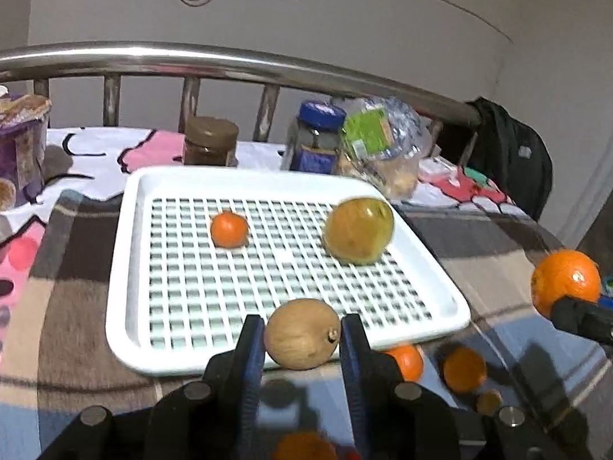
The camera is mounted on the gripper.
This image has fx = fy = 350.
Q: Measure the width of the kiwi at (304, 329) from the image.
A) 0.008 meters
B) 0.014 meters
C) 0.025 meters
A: C) 0.025 meters
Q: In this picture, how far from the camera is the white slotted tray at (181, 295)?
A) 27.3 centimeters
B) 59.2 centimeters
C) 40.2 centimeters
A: A) 27.3 centimeters
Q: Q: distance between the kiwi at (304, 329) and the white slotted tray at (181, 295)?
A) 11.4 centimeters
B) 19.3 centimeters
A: B) 19.3 centimeters
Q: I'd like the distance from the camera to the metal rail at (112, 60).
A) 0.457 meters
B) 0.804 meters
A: A) 0.457 meters
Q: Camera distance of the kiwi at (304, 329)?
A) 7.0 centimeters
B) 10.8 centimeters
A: B) 10.8 centimeters
